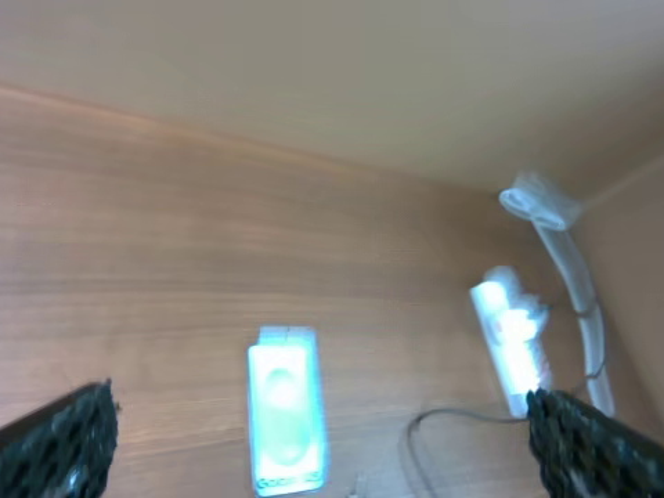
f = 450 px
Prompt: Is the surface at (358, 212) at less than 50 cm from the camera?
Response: No

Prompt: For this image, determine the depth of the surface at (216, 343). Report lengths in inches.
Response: 18.1 in

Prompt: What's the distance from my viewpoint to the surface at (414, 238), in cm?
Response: 70.6 cm

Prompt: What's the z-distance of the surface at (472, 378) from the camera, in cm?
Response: 62.1 cm

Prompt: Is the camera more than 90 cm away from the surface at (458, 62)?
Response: No

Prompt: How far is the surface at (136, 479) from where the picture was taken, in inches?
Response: 14.4 in

